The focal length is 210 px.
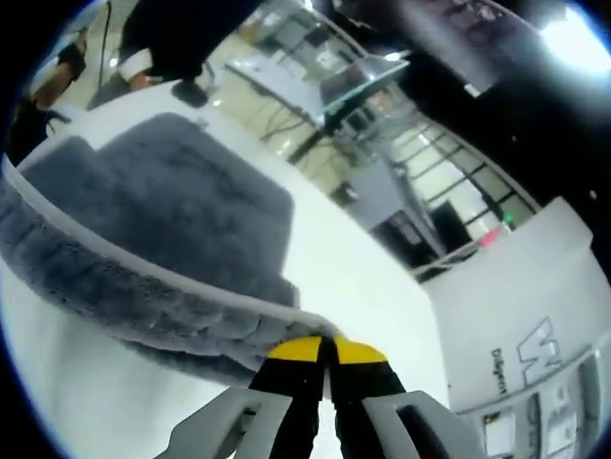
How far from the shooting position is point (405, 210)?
1.837 m

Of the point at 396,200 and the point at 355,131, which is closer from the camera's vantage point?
the point at 396,200

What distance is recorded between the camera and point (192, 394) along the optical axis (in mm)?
137

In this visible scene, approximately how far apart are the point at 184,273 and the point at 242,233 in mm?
110

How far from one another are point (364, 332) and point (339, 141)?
3699 millimetres

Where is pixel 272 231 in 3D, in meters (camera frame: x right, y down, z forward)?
(-0.053, 0.002, 0.346)

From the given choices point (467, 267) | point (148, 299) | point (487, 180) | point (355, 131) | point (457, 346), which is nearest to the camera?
point (148, 299)

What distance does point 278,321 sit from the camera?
0.104m

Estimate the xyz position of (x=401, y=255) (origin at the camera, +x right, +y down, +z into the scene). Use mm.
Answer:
(1090, 290, 2273)

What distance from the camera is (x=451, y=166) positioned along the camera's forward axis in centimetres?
367.9

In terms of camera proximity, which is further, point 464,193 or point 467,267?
point 464,193

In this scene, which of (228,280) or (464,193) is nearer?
(228,280)

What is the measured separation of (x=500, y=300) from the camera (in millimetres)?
1468

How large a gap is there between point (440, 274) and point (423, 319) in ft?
6.783

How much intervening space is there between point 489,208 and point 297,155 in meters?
3.603

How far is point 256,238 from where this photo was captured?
313mm

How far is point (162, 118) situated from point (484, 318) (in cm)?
271.2

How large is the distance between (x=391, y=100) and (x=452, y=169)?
2.505 meters

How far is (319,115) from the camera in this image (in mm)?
436

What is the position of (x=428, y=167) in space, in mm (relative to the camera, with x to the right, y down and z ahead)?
(2767, -1464, 4183)

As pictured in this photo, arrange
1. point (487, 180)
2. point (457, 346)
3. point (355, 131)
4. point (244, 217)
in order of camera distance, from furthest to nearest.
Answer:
point (355, 131)
point (487, 180)
point (457, 346)
point (244, 217)

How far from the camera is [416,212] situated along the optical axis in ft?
6.215

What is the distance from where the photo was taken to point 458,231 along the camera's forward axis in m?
2.731
